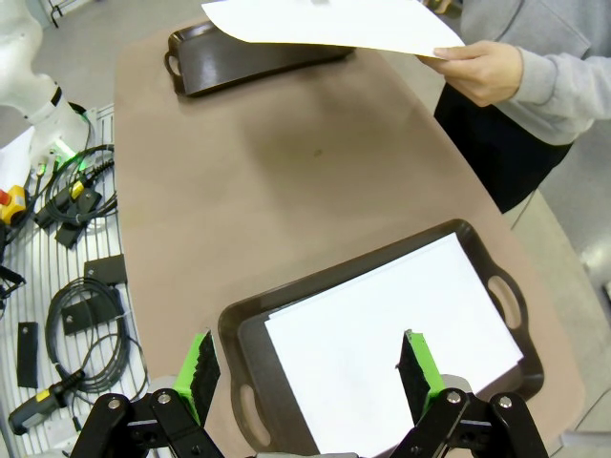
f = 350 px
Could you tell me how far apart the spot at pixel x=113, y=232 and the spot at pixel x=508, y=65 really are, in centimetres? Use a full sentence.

The estimated distance from the spot at pixel x=508, y=65 to the spot at pixel x=113, y=232 is 78.5 cm.

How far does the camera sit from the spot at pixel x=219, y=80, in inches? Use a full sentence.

The camera is separated from the spot at pixel x=219, y=80 by 25.7 in.

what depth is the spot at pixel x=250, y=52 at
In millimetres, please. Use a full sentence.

From the lens, the spot at pixel x=250, y=52 is about 690 mm away.

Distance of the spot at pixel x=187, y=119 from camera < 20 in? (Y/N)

N.

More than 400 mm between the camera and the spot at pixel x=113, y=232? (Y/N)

Y.

